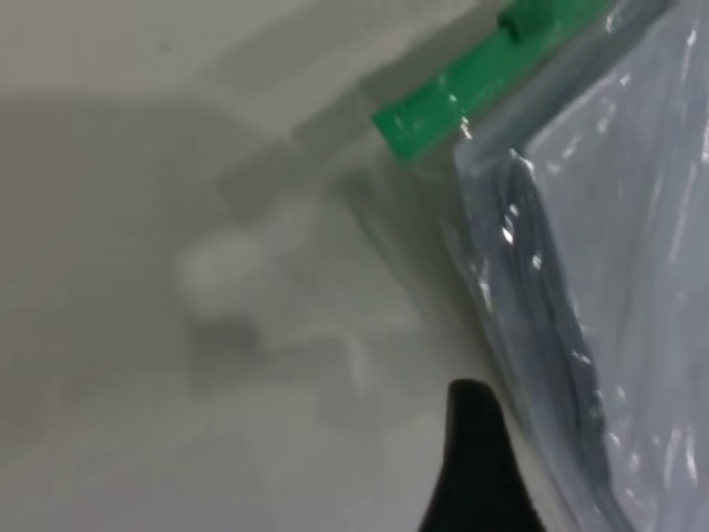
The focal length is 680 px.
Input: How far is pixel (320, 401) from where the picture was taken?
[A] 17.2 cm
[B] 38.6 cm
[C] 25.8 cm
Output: [A]
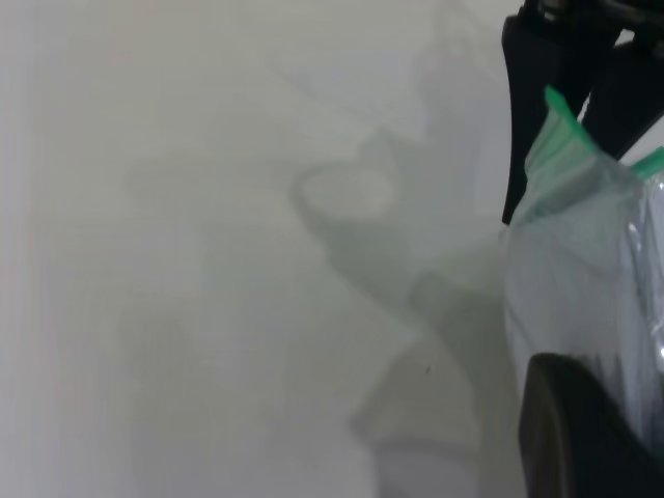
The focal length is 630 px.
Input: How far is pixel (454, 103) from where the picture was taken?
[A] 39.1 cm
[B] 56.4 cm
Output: [A]
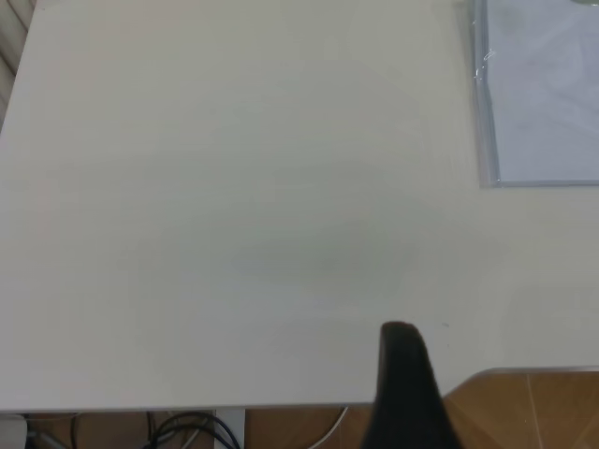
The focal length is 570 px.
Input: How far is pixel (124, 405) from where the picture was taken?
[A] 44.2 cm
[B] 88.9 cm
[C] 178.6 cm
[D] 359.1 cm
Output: [A]
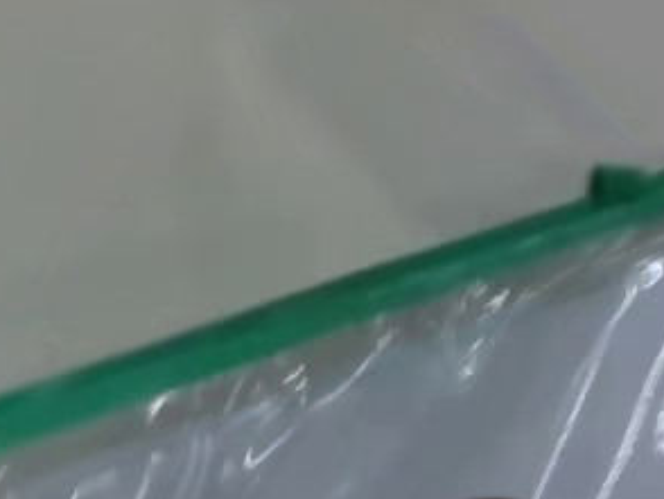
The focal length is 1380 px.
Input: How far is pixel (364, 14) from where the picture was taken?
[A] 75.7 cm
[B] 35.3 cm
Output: [B]
